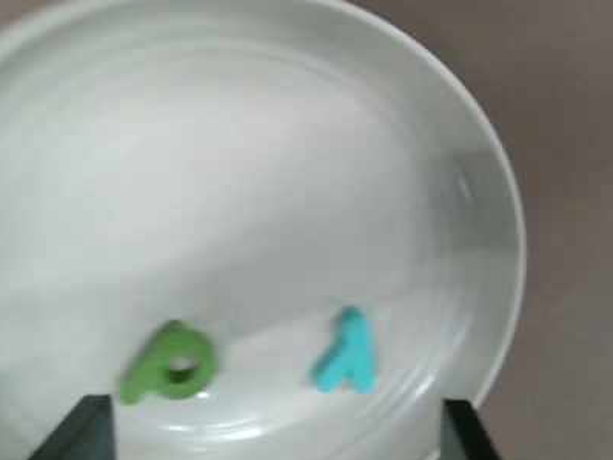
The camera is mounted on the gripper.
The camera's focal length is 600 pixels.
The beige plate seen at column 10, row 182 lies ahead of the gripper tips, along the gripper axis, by 0.6 in.
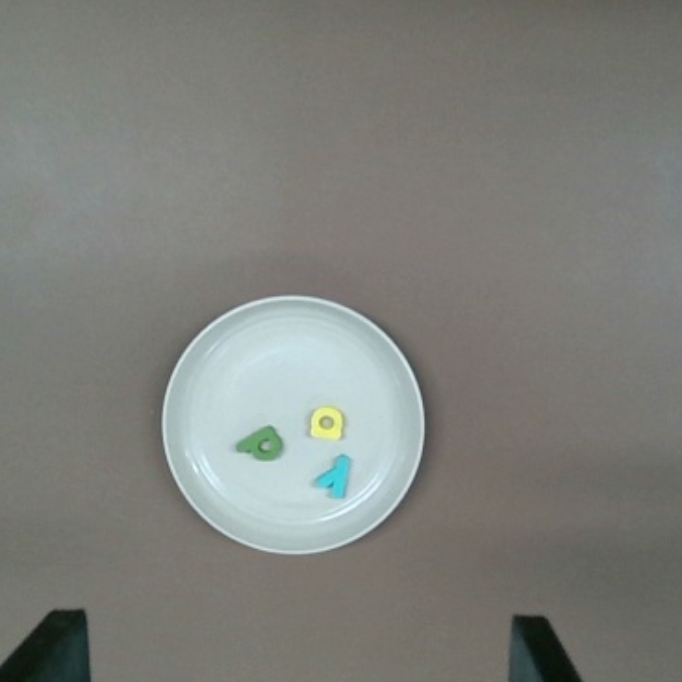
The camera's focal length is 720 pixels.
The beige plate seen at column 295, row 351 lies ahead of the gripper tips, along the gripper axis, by 15.8 in.
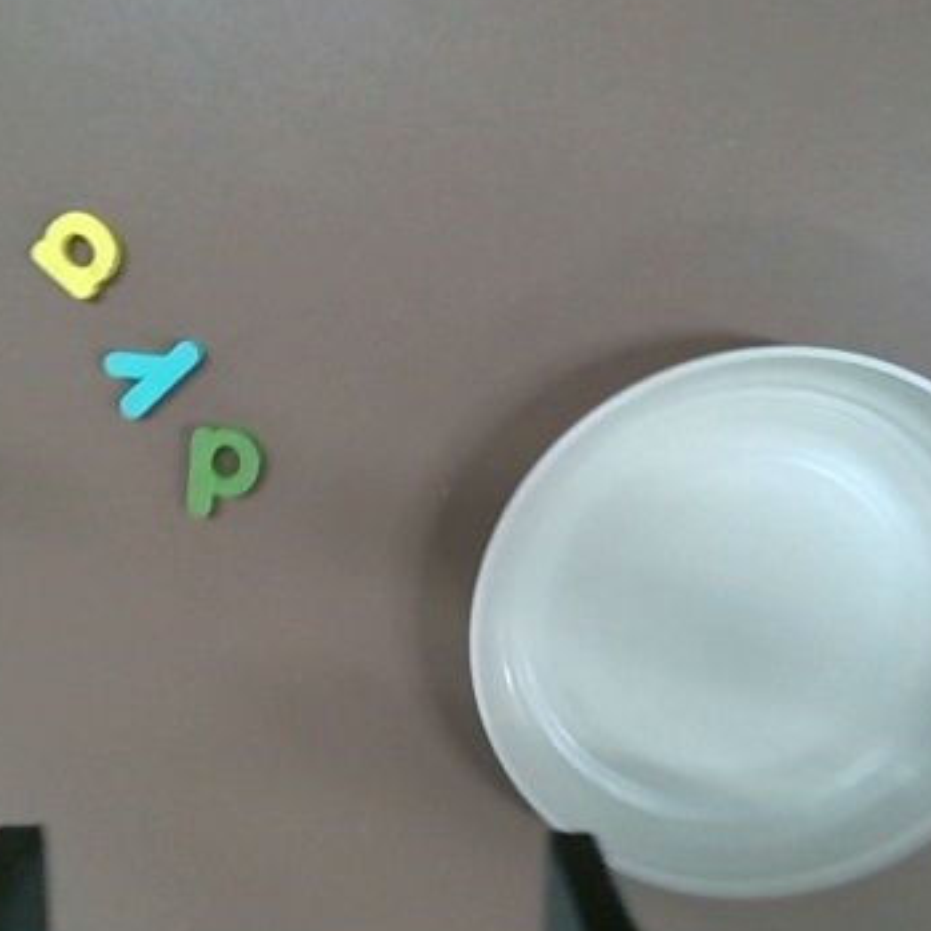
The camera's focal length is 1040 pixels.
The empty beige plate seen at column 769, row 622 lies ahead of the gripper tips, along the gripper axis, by 8.1 in.
